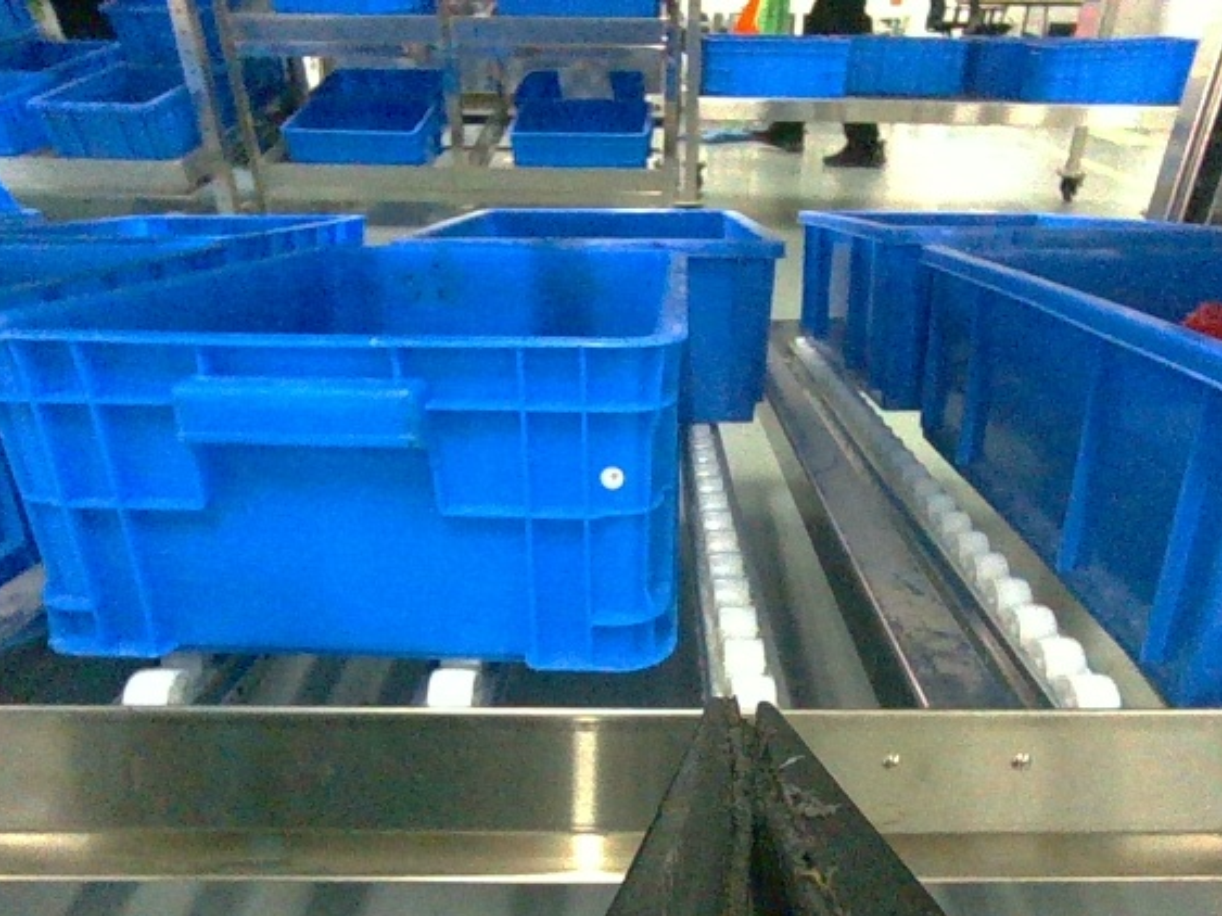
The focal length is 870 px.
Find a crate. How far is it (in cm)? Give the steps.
Pixel: (359, 446)
Opposite edges: (4, 439), (676, 461)
Apparent size = sqrt((676 - 4)**2 + (461 - 439)**2) = 672 px
Actual size ~ 30.2 cm
Depth = focal length * actual size / apparent size = 870 * 30.2 / 672 = 39.1 cm
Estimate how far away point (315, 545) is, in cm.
40.2
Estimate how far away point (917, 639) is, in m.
0.43
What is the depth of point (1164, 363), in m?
0.40
